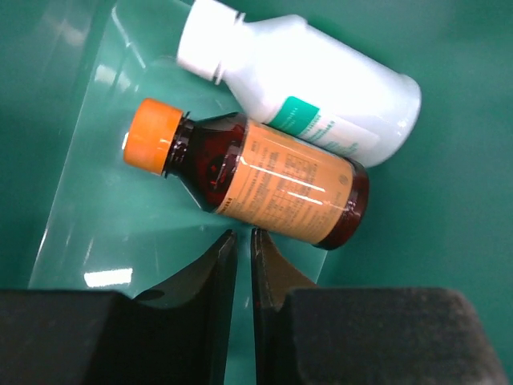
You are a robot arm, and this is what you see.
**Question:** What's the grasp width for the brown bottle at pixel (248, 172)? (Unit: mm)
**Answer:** 36 millimetres

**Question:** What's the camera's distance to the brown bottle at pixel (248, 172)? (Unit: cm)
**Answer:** 10.9 centimetres

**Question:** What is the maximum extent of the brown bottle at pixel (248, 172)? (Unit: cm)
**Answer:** 9.1 centimetres

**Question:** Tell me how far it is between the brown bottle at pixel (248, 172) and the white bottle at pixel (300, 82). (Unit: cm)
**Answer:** 4.3 centimetres

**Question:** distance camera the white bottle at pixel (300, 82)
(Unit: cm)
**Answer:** 12.1 centimetres

